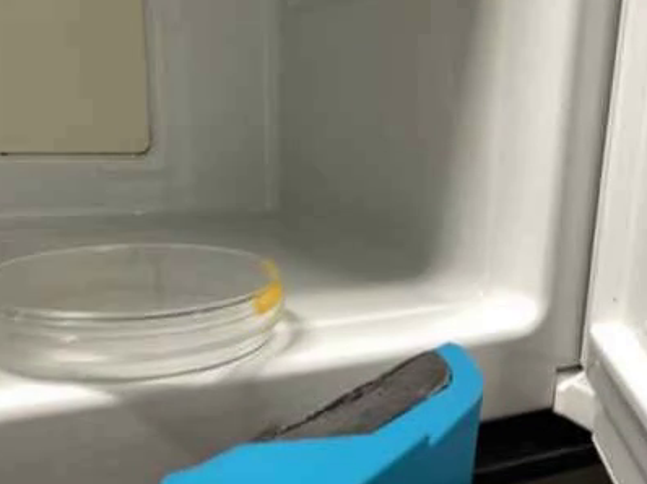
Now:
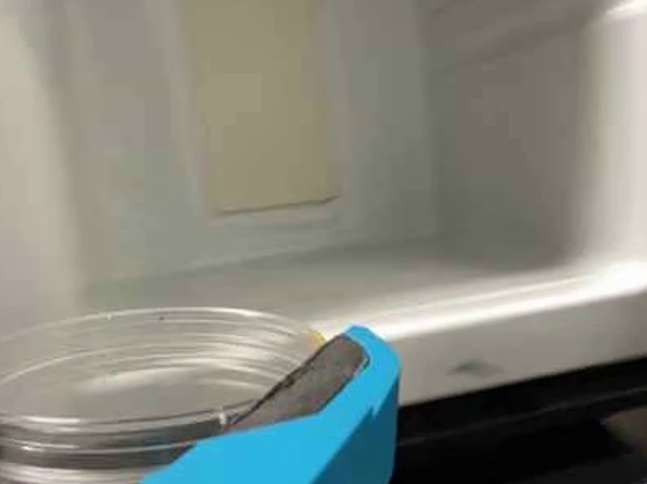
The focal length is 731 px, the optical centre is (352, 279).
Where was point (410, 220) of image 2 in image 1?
[244, 191]
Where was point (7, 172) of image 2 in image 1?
out of view
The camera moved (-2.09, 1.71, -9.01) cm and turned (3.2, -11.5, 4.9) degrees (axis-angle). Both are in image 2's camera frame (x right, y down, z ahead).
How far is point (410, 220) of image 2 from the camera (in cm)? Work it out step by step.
Same point in image 1: (244, 191)
Lens distortion: small
With the camera's turn undone = (244, 191) rotated by (-3.2, 11.5, -4.9) degrees = (386, 236)
Shift in x = 386 − 410 = -24 px
Pixels from centre = 386 − 352 = 34 px
Depth = (focal length × move right − pixels from centre × move ahead) / shift = (731 × (-2.09) − 34 × (-9.01)) / (-24) = (-1527.79 − (-306.34)) / (-24) = -1221.45 / (-24) = 50.9 cm
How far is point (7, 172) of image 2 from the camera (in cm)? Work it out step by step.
Same point in image 1: out of view, so can't triangulate
Estimated depth ≈ 25.2 cm
